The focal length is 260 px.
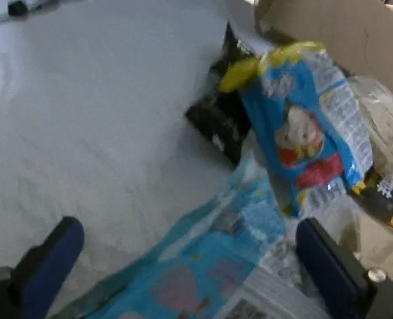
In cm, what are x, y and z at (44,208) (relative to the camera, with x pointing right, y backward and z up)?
(-7.4, -10.9, -2.5)

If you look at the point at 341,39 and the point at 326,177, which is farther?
the point at 341,39

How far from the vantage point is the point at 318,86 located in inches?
5.72

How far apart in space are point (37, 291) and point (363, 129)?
8.14 inches

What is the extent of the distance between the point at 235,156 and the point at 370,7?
269 mm

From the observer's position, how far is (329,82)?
6.00 inches

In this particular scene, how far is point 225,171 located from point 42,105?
124mm

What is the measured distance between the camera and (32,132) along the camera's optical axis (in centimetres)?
12.9

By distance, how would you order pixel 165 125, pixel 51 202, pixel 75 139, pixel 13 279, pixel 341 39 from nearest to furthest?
pixel 13 279
pixel 51 202
pixel 75 139
pixel 165 125
pixel 341 39

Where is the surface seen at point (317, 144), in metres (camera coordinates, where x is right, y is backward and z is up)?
(0.070, -0.136, 0.008)

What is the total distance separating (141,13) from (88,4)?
0.207ft

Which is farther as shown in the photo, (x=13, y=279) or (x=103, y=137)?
(x=103, y=137)

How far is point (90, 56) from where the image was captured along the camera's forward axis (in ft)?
0.59

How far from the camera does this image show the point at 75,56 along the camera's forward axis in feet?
0.57

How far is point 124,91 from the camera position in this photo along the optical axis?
6.62 inches

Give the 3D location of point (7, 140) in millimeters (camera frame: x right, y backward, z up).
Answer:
(-110, -120, 10)

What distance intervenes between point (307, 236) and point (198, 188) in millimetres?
68

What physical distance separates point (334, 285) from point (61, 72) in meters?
0.20

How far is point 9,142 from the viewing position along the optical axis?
120 millimetres

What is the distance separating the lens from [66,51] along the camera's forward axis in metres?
0.17

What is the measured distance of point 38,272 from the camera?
6.4cm

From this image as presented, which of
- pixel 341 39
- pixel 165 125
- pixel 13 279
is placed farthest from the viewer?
pixel 341 39

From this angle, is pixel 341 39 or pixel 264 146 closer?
pixel 264 146
